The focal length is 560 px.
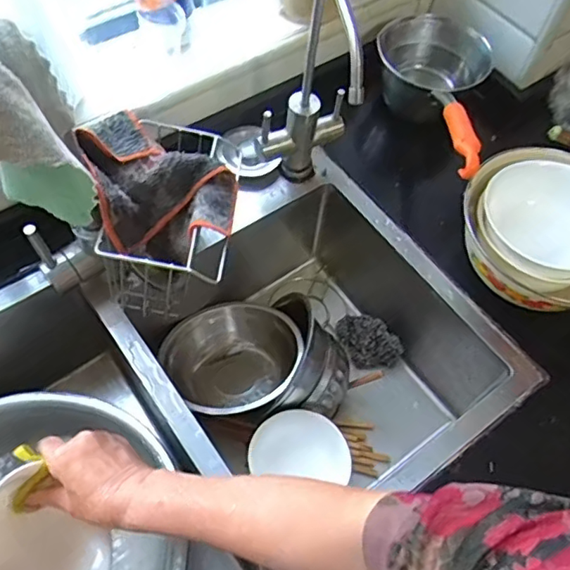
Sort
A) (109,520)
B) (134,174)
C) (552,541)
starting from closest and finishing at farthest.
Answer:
(552,541), (109,520), (134,174)

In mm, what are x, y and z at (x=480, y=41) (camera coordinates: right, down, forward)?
(258, -322, 742)

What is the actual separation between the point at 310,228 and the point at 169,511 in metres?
0.487

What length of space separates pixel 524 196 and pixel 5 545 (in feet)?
2.152

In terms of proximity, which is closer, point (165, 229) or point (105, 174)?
point (105, 174)

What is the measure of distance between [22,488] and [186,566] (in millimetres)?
185

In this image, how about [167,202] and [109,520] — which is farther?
[167,202]

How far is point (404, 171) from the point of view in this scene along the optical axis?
0.823 meters

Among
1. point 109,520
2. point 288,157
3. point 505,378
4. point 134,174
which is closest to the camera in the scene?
point 109,520

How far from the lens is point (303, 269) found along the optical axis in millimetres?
902

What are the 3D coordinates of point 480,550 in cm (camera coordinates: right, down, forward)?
(10.8, 14.7, 31.1)

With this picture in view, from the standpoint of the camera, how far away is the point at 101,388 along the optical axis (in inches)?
30.24

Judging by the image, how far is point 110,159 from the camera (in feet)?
1.739

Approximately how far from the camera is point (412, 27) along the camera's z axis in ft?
2.497

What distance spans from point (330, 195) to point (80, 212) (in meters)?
0.401

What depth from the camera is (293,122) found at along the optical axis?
25.49 inches

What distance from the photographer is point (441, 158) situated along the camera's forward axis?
2.468 feet

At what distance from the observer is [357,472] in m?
0.714

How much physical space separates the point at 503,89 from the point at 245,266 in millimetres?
440

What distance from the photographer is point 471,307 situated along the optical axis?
0.645 metres

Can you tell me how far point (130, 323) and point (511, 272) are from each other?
416mm

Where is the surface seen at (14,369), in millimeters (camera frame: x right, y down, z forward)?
(-376, 118, 781)

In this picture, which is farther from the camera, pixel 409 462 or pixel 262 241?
pixel 262 241
